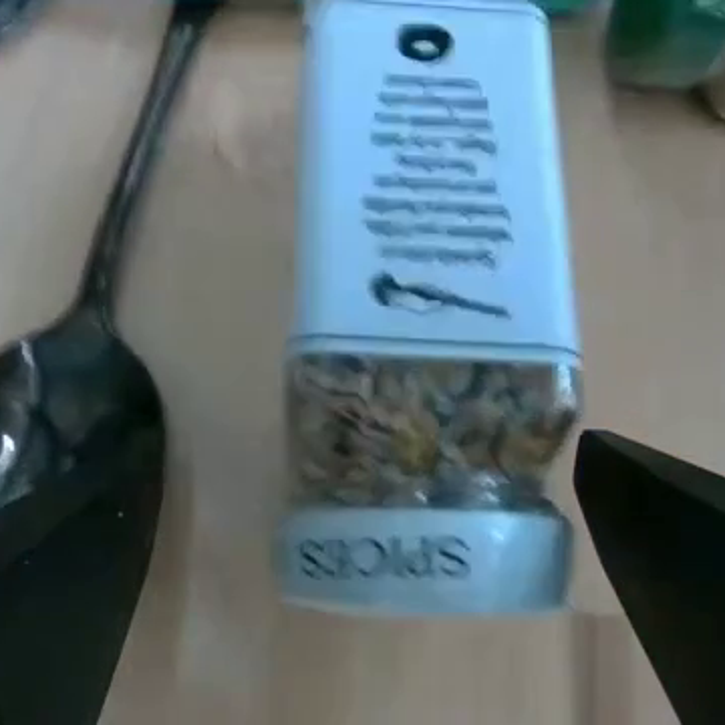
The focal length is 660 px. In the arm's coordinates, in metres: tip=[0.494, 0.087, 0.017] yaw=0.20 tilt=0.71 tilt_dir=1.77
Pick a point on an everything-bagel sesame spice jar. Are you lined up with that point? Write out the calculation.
Everything-bagel sesame spice jar: at (427, 303)
Going straight down, the gripper lands at: (386, 471)
Gap right in the picture: about 0.004 m
Gap up in the picture: about 0.020 m
Picture right, in the arm's axes = (cos(yaw), sin(yaw)) = (cos(0.20), sin(0.20)) = (0.980, 0.199)
Picture up, in the arm's axes = (-sin(yaw), cos(yaw)) = (-0.199, 0.980)
Move = gap right * picture right + gap up * picture up = 0.004 * (0.980, 0.199) + 0.020 * (-0.199, 0.980) = (0.000, 0.020) m
Target = tip + move = (0.494, 0.087) + (0.000, 0.020) = (0.494, 0.107) m
Length of the move = sqrt(0.000^2 + 0.020^2) = 0.02000 m
Lined up (within 0.02 m)? 0.02000 >= 0.02, so no
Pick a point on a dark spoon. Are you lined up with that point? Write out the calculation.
Dark spoon: at (15, 444)
Going straight down, the gripper lands at: (386, 471)
Gap right in the picture: about -0.060 m
Gap up in the picture: about 0.003 m
Picture right, in the arm's axes = (cos(yaw), sin(yaw)) = (cos(0.20), sin(0.20)) = (0.980, 0.199)
Picture up, in the arm's axes = (-sin(yaw), cos(yaw)) = (-0.199, 0.980)
Move = gap right * picture right + gap up * picture up = -0.060 * (0.980, 0.199) + 0.003 * (-0.199, 0.980) = (-0.059, -0.009) m
Target = tip + move = (0.494, 0.087) + (-0.059, -0.009) = (0.435, 0.078) m
Length of the move = sqrt((-0.059)^2 + (-0.009)^2) = 0.060 m
Lined up (within 0.02 m)? 0.060 >= 0.02, so no
